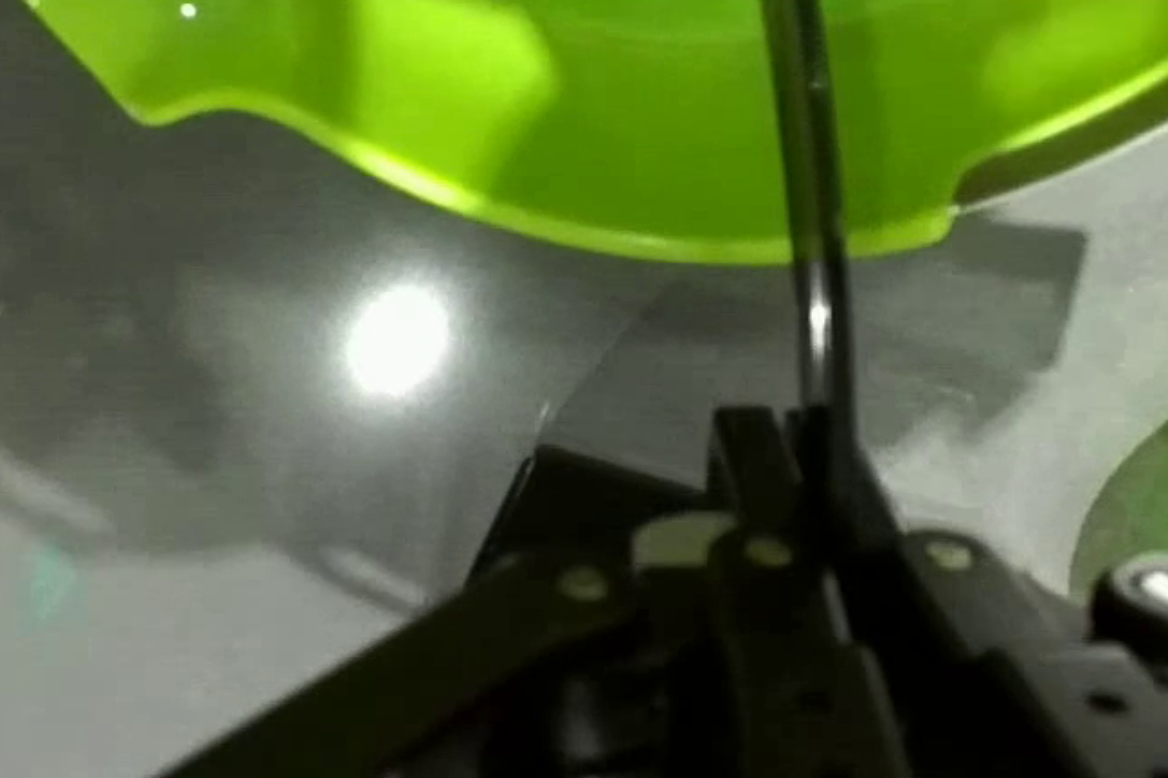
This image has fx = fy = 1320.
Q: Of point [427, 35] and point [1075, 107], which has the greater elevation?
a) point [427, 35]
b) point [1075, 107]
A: b)
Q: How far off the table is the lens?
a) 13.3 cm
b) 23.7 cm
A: b)
